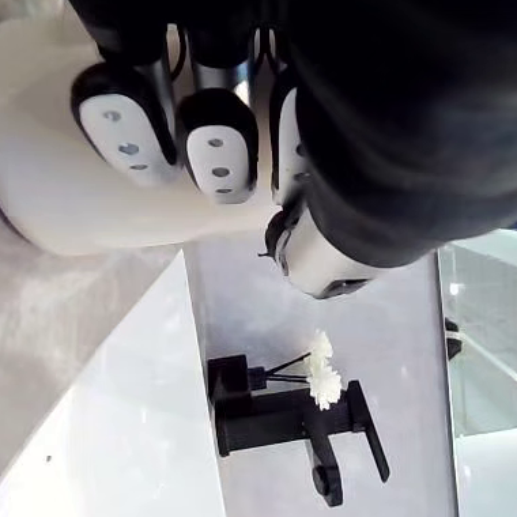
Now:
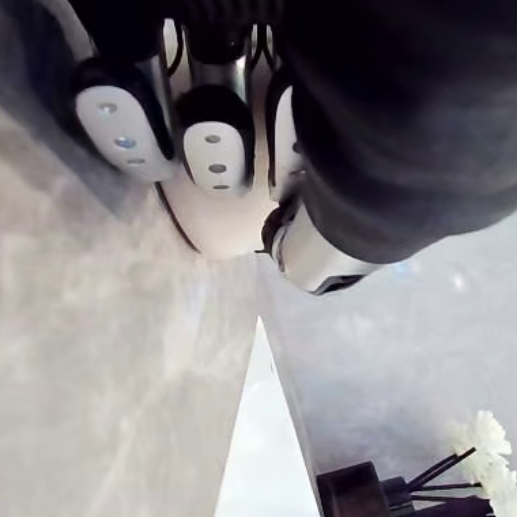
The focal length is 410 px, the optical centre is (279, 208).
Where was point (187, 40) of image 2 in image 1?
on the gripper
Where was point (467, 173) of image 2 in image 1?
on the gripper
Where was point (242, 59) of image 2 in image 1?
on the gripper
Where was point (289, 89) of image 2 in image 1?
on the gripper
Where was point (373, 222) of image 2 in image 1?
on the gripper
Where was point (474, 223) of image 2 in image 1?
on the gripper
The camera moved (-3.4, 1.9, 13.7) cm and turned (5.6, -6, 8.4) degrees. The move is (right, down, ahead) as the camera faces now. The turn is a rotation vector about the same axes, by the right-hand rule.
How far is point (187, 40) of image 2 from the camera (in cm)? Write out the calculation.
Same point in image 1: it moves with the camera, so can't triangulate
Estimated depth ≈ 10.5 cm
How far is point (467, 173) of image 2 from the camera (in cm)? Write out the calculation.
Same point in image 1: it moves with the camera, so can't triangulate
Estimated depth ≈ 6.8 cm
